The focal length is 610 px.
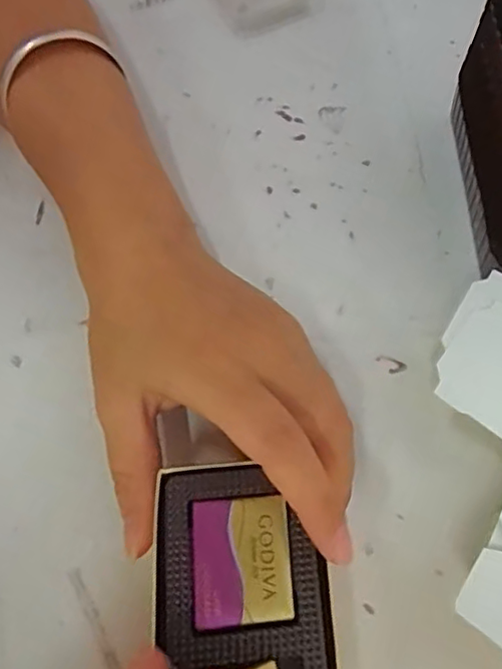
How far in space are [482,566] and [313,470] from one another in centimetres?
7.3

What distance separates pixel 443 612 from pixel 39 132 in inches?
9.85

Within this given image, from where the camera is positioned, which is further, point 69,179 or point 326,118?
point 326,118

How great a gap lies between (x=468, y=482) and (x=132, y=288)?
151mm

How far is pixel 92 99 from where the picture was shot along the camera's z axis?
0.263 meters

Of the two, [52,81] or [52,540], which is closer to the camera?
[52,540]

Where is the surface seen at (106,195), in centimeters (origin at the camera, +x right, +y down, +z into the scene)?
(-5.8, -5.7, 25.4)

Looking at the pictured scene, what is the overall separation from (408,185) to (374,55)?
0.283 feet

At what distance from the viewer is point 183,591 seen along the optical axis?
0.653 ft

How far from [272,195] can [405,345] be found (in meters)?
0.098

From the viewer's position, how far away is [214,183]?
29.8 centimetres

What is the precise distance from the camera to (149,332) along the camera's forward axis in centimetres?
21.6

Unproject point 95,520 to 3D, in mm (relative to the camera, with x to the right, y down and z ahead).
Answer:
(-57, 70, 237)

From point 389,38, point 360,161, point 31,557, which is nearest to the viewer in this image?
point 31,557

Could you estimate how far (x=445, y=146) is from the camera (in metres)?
0.299

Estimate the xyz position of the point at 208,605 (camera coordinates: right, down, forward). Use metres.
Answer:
(-0.013, 0.086, 0.198)

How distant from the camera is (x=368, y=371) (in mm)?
257

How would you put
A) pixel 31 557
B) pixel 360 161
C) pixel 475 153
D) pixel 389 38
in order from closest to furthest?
1. pixel 31 557
2. pixel 475 153
3. pixel 360 161
4. pixel 389 38

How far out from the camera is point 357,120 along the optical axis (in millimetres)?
309

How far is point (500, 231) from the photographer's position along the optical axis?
9.43 inches

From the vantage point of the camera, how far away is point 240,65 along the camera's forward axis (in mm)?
326

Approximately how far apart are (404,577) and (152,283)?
0.144 m

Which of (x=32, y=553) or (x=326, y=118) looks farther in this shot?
(x=326, y=118)
